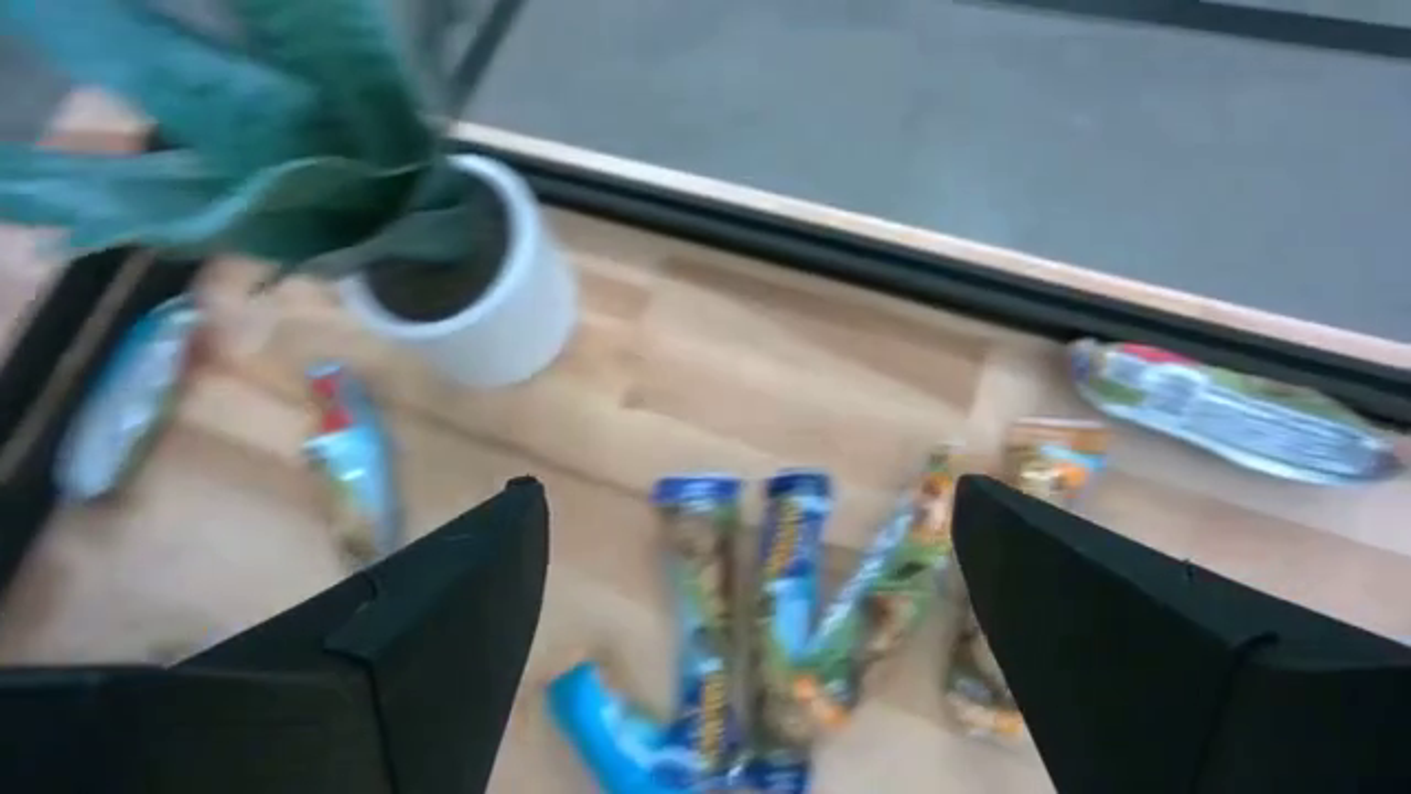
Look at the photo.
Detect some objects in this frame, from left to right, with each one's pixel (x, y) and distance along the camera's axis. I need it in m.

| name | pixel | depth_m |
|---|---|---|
| green potted plant | [311, 144] | 0.255 |
| white plant pot | [528, 314] | 0.343 |
| blue snack stick | [625, 750] | 0.292 |
| blue snack stick | [699, 512] | 0.323 |
| blue snack stick | [799, 501] | 0.313 |
| green snack wrapper | [894, 583] | 0.303 |

